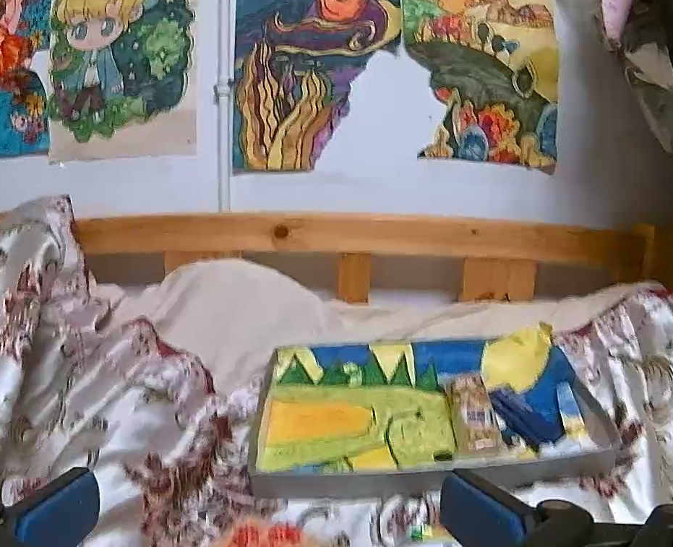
Input: Is the point at (329, 363) further back in the scene than the point at (213, 507)?
Output: yes
Input: Is the point at (366, 543) further back in the scene than the point at (473, 221)?
Output: no
Input: Is the point at (341, 522) further back in the scene than the point at (329, 284)?
Output: no
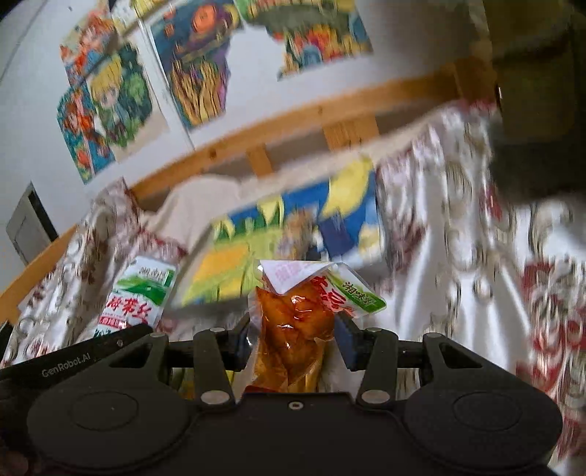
Input: Is the point at (243, 241) further back in the scene than the point at (517, 368)?
Output: yes
Input: Is the point at (104, 216) further back in the scene than the point at (132, 192)?
Output: no
Input: Is the point at (121, 320) further back in the scene than the point at (73, 153)?
Output: no
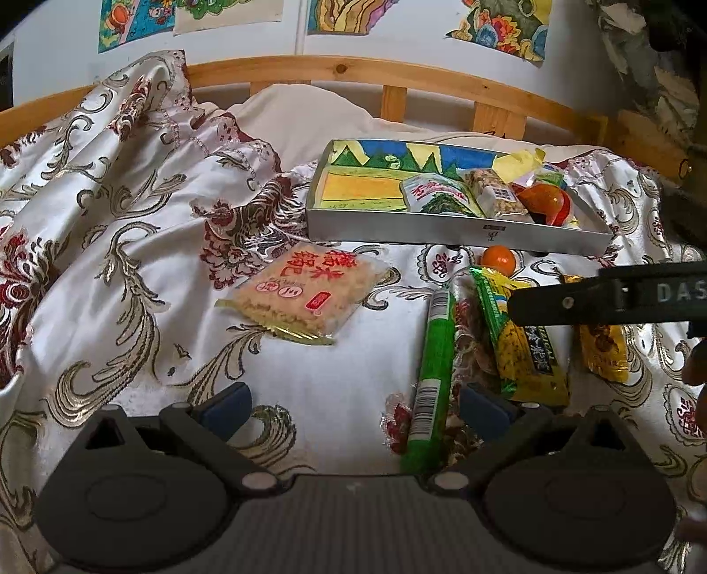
Input: Is the point at (290, 128) further back in the scene than the point at (462, 116)?
Output: no
Input: Is the point at (335, 443) further back in the scene than the point at (185, 542)?
Output: yes
Input: Is the point at (356, 62) further back in the scene than the point at (425, 431)?
Output: yes
